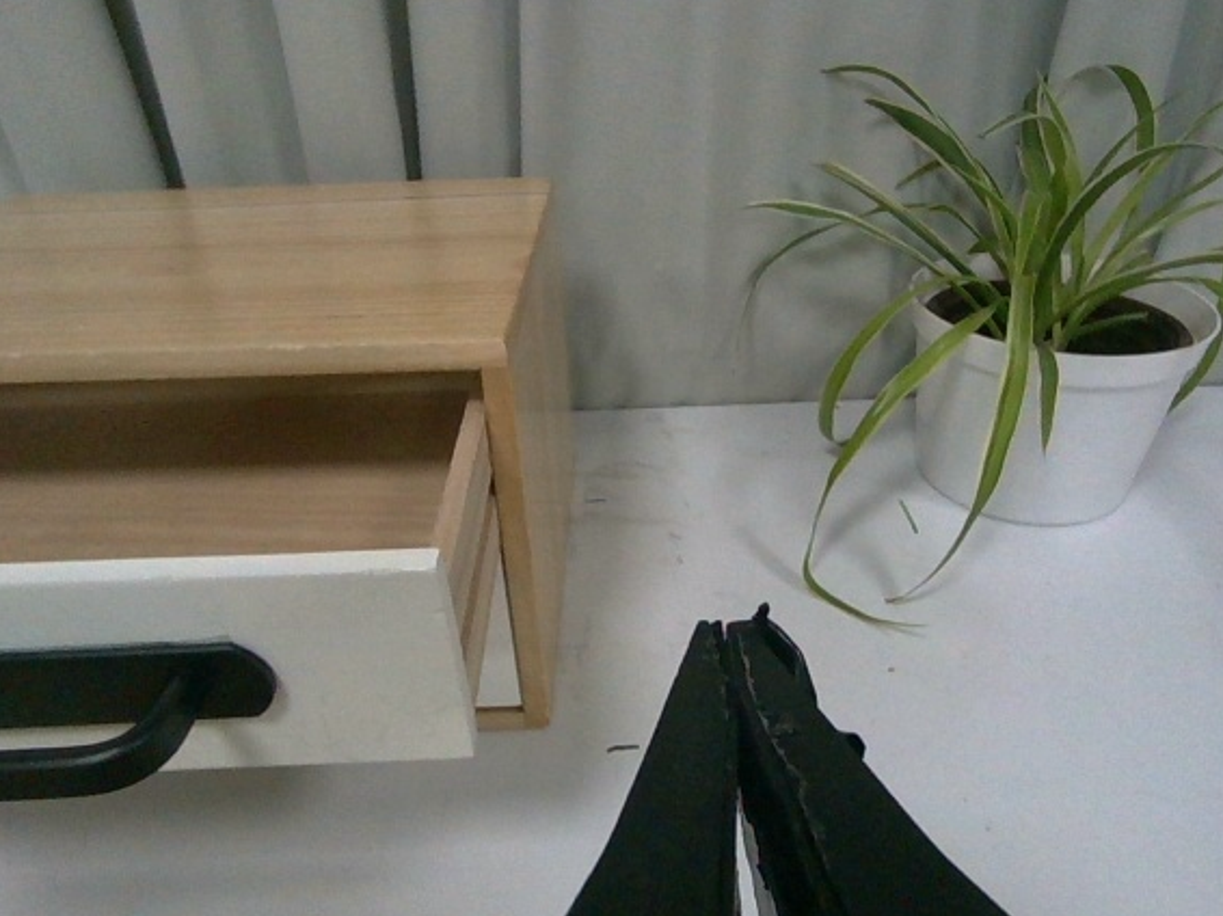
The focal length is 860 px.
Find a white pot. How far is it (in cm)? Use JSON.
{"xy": [1116, 396], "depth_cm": 49.6}
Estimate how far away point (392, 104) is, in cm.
55.5
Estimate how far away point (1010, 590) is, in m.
0.513
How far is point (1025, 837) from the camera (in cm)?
37.6
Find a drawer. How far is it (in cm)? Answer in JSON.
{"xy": [307, 521], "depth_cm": 36.6}
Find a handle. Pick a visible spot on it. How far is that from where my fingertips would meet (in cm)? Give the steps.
Where the fingertips would meet: at (686, 638), depth ≈ 10.0 cm
Handle: at (202, 681), depth ≈ 24.0 cm
Ahead = object depth - fingertip depth = 24.0 - 10.0 = 14.0 cm
Right of the fingertips ≈ -12.5 cm
Down from the fingertips ≈ 4.4 cm
Total distance = sqrt(ahead^2 + right^2 + down^2) = sqrt(14.0^2 + (-12.5)^2 + 4.4^2) = 19.3 cm
